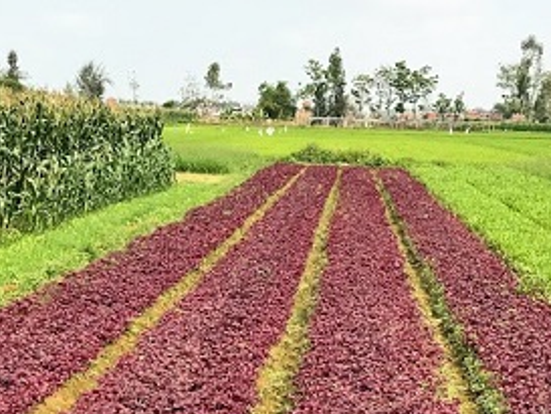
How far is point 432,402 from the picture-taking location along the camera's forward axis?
889 cm

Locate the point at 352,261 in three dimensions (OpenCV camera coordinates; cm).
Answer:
(166, 120, 1795)

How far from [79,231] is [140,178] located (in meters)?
11.7

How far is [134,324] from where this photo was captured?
40.9 ft

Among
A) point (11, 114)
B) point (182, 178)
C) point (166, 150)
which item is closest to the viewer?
point (11, 114)

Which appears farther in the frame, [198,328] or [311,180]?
[311,180]

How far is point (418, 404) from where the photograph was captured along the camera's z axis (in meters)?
8.78

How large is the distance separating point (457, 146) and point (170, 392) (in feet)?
237

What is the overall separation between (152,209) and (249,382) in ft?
57.8

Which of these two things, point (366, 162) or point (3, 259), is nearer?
point (3, 259)

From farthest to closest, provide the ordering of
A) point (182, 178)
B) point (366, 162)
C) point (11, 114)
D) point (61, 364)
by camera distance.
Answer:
point (366, 162)
point (182, 178)
point (11, 114)
point (61, 364)

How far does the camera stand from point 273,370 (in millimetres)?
10692

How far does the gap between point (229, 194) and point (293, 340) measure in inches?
798

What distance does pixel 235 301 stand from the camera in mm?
13451

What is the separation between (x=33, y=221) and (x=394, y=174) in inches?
1160

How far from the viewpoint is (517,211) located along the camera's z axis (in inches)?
1112

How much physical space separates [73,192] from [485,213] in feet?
41.5

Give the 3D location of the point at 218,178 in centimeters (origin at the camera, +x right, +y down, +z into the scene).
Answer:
(-300, -144, 4363)

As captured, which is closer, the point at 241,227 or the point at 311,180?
the point at 241,227

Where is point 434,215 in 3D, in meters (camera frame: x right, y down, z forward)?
(4.97, 0.28, 26.03)

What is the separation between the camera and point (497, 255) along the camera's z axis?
18841 millimetres

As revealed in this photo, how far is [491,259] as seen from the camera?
1790 centimetres

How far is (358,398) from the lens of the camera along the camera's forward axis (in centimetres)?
898
